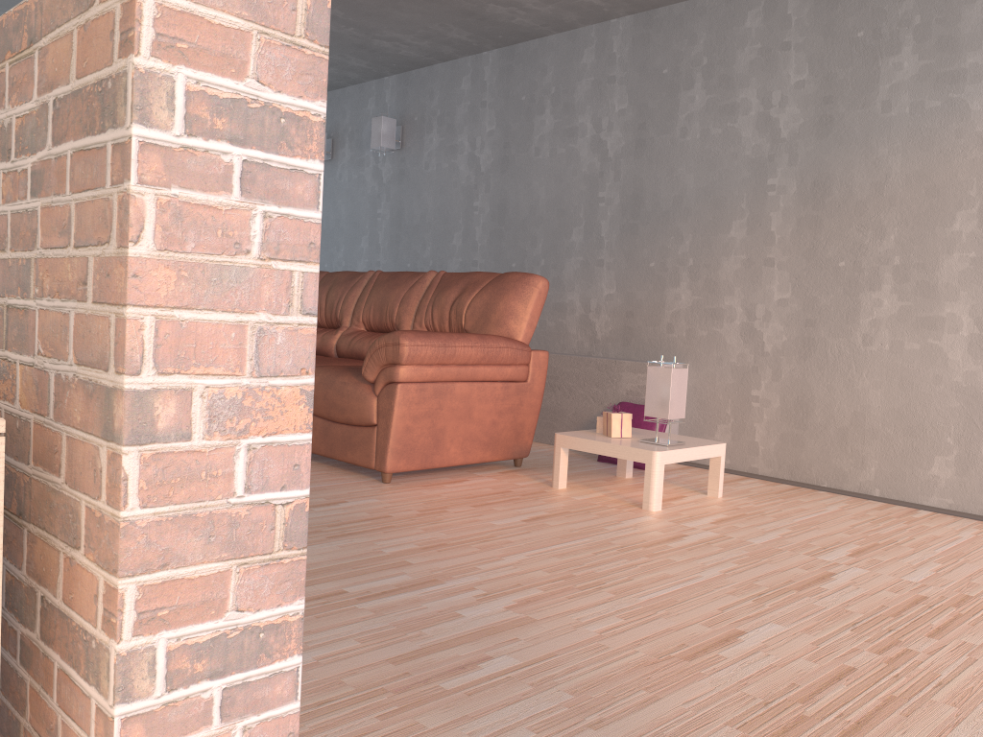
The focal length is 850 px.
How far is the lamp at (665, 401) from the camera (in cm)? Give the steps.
Edge pixels: (662, 356), (656, 444)
Physical span ≈ 37.4 cm
Apparent span = √((662 − 656)² + (444 − 356)²) = 88 px
Distance from the camera = focal length × physical span / apparent span = 850 × 37.4 / 88 = 361.2 cm
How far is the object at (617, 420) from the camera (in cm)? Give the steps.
Edge pixels: (617, 406), (617, 438)
Physical span ≈ 13.8 cm
Apparent span = 438 − 406 = 32 px
Distance from the camera = focal length × physical span / apparent span = 850 × 13.8 / 32 = 366.6 cm
